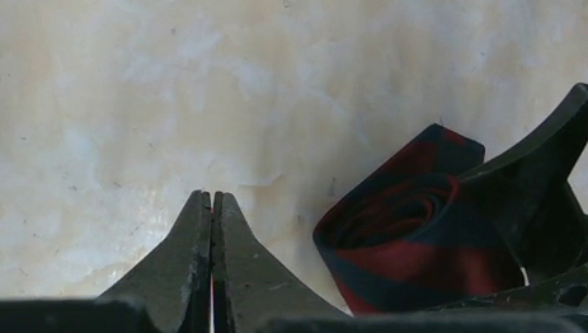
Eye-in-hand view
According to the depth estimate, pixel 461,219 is 270 millimeters from the camera.
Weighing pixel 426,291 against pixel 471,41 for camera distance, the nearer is pixel 426,291.
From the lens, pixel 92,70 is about 215 millimeters away.
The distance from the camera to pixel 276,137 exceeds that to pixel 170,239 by 167 millimeters.
